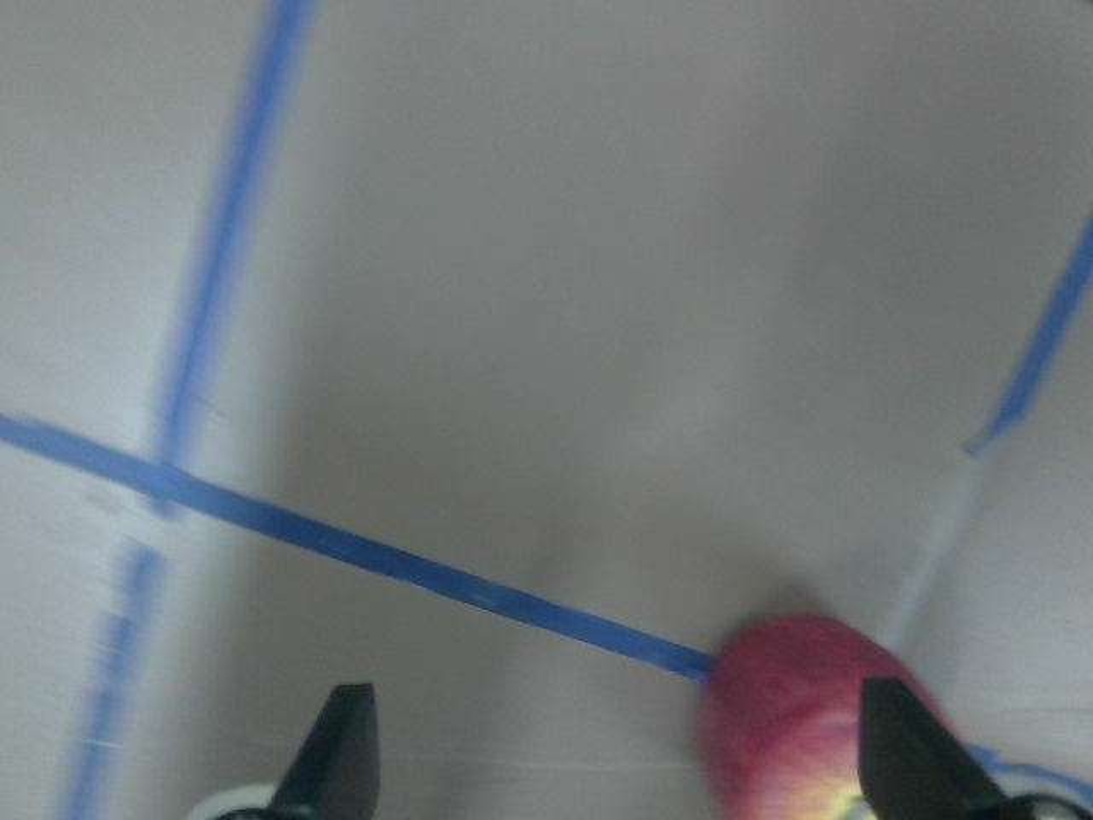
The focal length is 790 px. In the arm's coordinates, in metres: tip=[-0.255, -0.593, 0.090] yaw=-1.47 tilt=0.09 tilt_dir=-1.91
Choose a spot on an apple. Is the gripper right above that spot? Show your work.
Apple: pixel (820, 726)
Spot straight below the gripper: (565, 544)
Error right in the picture ≈ 0.068 m
Error up in the picture ≈ -0.043 m
Picture right, in the arm's axes = (cos(yaw), sin(yaw)) = (cos(-1.47), sin(-1.47)) = (0.101, -0.995)
Picture up, in the arm's axes = (-sin(yaw), cos(yaw)) = (0.995, 0.101)
Move = error right * picture right + error up * picture up = 0.068 * (0.101, -0.995) + (-0.043) * (0.995, 0.101) = (-0.036, -0.072) m
Goal = tip + move = (-0.255, -0.593) + (-0.036, -0.072) = (-0.291, -0.665) m
Distance to move = sqrt((-0.036)^2 + (-0.072)^2) = 0.080 m
Lined up (within 0.02 m)? 0.080 >= 0.02, so no
